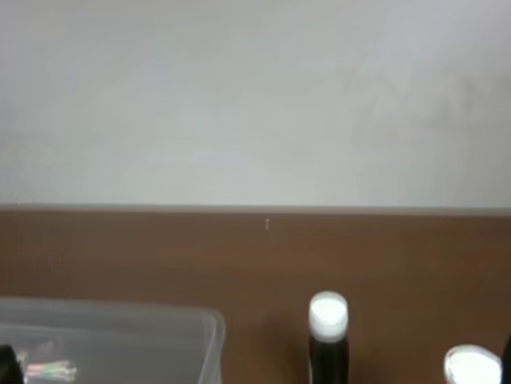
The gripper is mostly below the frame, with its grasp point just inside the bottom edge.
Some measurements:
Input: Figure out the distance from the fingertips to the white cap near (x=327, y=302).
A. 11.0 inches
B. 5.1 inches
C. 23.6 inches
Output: A
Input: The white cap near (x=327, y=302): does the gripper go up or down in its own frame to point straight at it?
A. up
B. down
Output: B
